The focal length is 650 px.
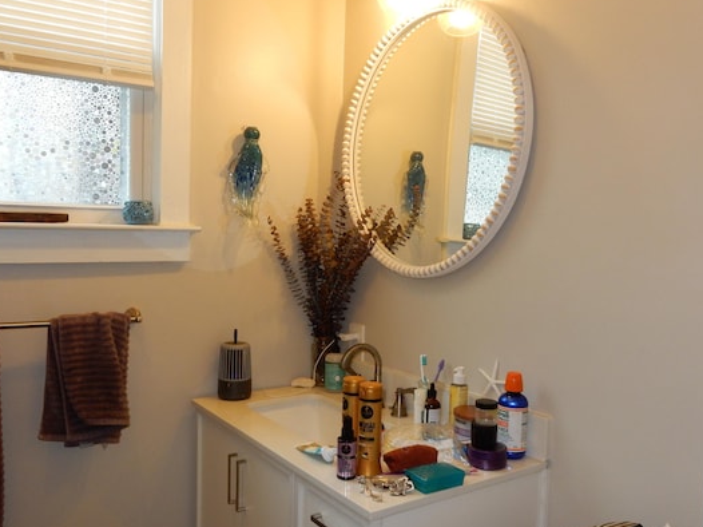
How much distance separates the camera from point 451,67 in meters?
1.69

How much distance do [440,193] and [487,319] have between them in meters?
0.35

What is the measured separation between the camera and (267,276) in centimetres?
205

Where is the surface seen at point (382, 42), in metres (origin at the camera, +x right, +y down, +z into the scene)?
(0.09, -0.64, 1.90)

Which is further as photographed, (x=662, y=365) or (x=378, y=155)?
(x=378, y=155)

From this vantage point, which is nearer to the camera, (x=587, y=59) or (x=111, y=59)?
(x=587, y=59)

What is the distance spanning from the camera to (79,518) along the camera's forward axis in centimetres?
177

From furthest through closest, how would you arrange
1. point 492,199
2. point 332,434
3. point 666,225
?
point 332,434, point 492,199, point 666,225

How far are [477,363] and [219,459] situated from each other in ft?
2.50

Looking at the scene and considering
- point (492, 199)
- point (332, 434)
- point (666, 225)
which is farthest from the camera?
point (332, 434)

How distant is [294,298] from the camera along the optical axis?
6.93ft

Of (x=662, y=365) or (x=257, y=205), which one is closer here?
(x=662, y=365)

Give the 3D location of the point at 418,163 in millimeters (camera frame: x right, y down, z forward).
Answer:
(184, -271, 1788)

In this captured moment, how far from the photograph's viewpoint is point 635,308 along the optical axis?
1311mm

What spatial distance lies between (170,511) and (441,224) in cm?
116

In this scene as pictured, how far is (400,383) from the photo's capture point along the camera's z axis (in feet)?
6.23

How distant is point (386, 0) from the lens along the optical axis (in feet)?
6.00

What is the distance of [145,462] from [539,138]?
138 cm

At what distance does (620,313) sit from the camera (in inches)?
52.6

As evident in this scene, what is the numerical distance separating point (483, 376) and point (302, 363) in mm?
708

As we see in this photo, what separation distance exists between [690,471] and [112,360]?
1321 millimetres

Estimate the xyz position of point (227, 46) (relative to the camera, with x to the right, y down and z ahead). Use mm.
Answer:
(-363, -636, 1926)

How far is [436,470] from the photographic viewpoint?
1.32m
